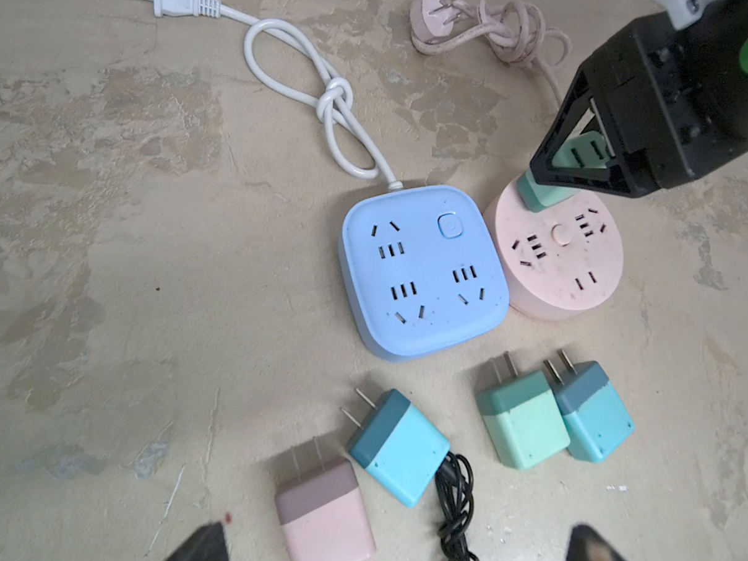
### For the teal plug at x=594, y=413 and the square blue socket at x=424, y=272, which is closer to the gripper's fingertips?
square blue socket

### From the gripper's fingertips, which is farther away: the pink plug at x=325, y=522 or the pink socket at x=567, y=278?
pink socket

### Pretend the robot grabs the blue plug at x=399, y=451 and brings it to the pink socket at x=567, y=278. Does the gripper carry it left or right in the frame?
right

